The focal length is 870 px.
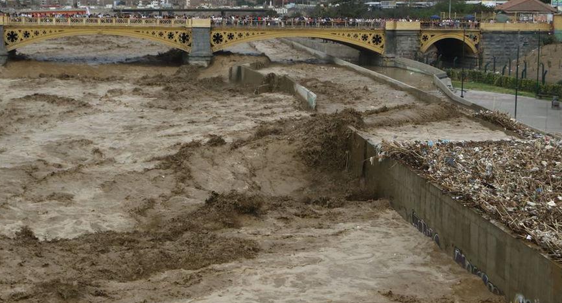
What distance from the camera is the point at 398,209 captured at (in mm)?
29938

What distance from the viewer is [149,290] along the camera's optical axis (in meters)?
22.1

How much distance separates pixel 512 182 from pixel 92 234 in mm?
12596

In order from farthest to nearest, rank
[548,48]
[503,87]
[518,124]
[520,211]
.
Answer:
[548,48] → [503,87] → [518,124] → [520,211]

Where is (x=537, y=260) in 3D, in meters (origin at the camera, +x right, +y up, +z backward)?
(5.88, -2.49, -19.92)

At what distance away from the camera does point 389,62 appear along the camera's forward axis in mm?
79137

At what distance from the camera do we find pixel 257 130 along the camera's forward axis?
136 feet

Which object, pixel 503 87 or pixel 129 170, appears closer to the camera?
pixel 129 170

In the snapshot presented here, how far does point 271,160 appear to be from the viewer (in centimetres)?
3648

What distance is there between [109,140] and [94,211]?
43.2ft

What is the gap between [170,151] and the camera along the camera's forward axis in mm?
38595

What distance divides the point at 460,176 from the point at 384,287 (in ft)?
16.7

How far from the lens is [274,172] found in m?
35.5

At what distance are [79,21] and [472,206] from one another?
5607 centimetres

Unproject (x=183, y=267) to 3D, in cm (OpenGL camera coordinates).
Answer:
(-266, -317, -2389)

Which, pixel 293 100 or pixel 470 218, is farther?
pixel 293 100

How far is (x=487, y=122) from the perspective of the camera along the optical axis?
3763cm

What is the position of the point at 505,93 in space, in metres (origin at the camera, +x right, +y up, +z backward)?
(14.50, 3.73, -56.21)

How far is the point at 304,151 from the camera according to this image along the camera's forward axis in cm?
3637

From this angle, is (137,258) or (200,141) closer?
(137,258)

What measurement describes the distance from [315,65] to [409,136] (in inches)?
1547

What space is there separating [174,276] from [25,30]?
181 ft

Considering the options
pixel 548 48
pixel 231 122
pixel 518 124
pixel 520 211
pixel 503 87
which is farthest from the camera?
pixel 548 48
